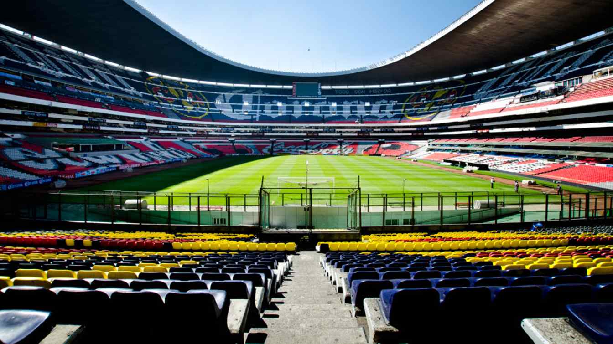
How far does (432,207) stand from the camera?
22.7 m

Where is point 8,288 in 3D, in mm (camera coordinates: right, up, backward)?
(-2386, -935, -2514)

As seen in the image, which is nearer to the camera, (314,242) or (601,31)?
(314,242)

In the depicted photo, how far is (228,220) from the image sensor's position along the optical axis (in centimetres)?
1770

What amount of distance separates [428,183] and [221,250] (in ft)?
90.7

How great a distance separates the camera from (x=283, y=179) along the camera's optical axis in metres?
35.6

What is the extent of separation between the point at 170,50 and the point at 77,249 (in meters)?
60.1

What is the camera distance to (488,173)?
4341 cm

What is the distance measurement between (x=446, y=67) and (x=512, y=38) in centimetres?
2215

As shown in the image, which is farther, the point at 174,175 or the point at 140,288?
the point at 174,175

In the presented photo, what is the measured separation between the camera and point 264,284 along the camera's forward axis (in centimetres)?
506

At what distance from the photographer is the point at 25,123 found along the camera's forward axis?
42.7 m

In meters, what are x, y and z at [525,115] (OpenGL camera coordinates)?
(37.03, 9.63, -53.06)

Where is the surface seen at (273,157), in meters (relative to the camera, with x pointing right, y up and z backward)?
(-7.15, 3.10, -68.81)

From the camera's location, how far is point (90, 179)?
36906 millimetres

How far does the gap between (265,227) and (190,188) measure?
1557 cm

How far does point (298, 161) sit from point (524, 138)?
126ft

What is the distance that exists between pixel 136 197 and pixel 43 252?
15588 millimetres

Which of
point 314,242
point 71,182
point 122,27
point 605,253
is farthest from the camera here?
point 122,27

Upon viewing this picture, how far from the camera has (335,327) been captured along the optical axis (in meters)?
4.05

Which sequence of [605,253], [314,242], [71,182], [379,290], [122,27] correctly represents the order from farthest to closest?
1. [122,27]
2. [71,182]
3. [314,242]
4. [605,253]
5. [379,290]

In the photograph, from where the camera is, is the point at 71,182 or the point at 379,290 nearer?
the point at 379,290

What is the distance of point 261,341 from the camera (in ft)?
11.9
